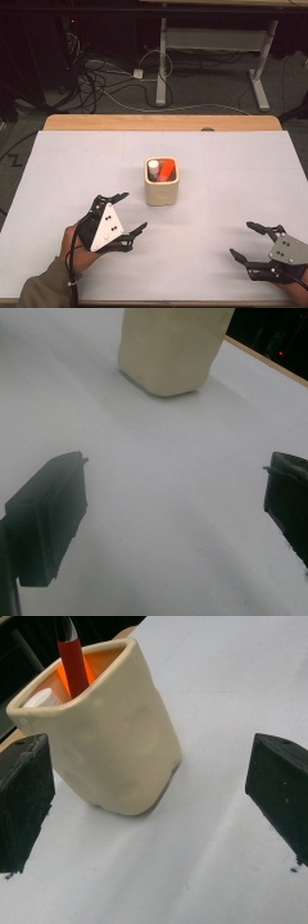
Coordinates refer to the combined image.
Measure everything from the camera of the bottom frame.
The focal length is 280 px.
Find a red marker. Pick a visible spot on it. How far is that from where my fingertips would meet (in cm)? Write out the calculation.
Where the fingertips would meet: pixel (148, 758), depth ≈ 10.8 cm
Red marker: pixel (73, 656), depth ≈ 14.1 cm
Forward = object depth - fingertip depth = 14.1 - 10.8 = 3.3 cm
Right of the fingertips ≈ -3.6 cm
Down from the fingertips ≈ -5.3 cm
Distance = √(forward² + right² + down²) = √(3.3² + (-3.6)² + (-5.3)²) = 7.2 cm
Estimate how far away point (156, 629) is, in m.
0.503
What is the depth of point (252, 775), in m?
0.107
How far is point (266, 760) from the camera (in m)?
0.097
